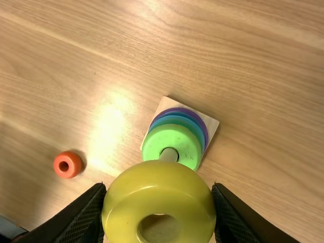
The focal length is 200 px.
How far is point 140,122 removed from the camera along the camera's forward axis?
29.5 centimetres

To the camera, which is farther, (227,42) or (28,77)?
(28,77)

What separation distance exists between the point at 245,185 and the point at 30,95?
1.196 feet

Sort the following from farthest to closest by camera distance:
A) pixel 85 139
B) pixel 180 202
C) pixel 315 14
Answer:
1. pixel 85 139
2. pixel 315 14
3. pixel 180 202

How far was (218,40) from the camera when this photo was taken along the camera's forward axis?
262mm

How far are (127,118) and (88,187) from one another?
13.6 cm

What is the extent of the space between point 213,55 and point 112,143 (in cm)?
19.5

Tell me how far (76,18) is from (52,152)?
217 mm

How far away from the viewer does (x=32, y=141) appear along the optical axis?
0.332m

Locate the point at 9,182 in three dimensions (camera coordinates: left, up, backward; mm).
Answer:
(271, -109, -352)

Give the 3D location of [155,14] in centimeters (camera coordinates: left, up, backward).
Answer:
(0.5, 15.0, -27.2)

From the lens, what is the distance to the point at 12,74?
0.323 metres

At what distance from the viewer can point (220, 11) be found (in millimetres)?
257

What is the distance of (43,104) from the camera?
0.320 meters

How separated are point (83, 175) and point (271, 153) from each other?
0.944ft

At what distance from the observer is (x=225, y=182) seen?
28.4 centimetres

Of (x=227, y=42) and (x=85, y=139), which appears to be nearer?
(x=227, y=42)

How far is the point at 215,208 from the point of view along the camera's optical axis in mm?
88

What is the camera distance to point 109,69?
0.293m

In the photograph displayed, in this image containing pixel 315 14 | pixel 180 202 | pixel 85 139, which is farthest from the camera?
pixel 85 139

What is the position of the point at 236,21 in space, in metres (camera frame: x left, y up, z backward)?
(-0.102, 0.132, -0.255)

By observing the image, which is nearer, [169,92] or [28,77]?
[169,92]

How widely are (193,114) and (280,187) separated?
0.540 ft
